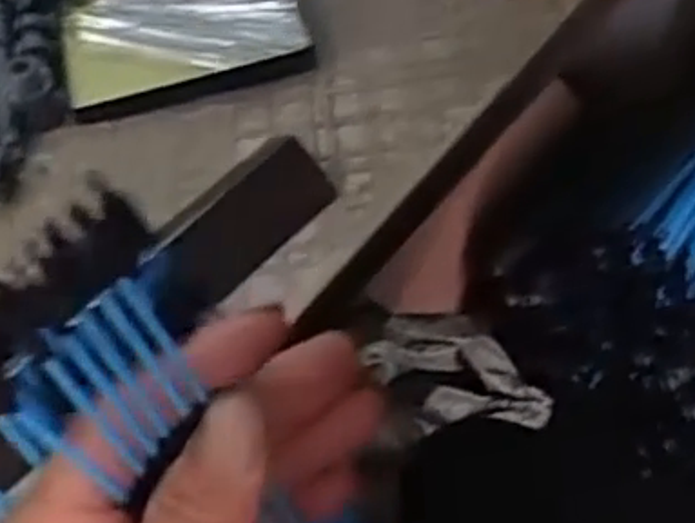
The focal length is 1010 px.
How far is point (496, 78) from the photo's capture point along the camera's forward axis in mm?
502

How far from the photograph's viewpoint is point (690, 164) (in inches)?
32.21

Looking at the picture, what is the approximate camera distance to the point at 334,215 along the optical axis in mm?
467

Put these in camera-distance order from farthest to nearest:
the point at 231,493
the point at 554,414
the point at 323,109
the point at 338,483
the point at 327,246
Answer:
1. the point at 554,414
2. the point at 323,109
3. the point at 327,246
4. the point at 338,483
5. the point at 231,493

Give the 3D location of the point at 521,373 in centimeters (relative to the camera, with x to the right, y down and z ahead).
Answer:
(17.9, 11.4, 104.8)

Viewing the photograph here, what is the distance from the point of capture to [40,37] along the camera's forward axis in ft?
1.70

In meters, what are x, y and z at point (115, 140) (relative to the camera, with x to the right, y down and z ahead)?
(-0.116, -0.060, 0.503)

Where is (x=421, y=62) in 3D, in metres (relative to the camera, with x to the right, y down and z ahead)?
(0.038, -0.102, 0.516)

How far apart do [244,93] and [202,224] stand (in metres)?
0.09

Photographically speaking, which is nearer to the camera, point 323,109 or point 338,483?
point 338,483

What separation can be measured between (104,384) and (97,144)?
12.02 inches

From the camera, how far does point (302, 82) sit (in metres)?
0.51

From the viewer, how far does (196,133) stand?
50.1 cm

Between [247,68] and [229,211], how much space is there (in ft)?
0.30

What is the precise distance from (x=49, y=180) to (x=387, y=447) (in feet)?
2.03

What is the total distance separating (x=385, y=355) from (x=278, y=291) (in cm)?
58.7

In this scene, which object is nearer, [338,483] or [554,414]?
[338,483]

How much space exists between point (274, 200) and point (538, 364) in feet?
2.07

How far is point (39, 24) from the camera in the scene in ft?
1.72

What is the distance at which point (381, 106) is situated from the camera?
1.648 feet

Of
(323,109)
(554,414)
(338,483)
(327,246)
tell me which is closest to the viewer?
(338,483)

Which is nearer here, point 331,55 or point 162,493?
point 162,493

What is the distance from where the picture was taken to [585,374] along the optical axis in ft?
3.24
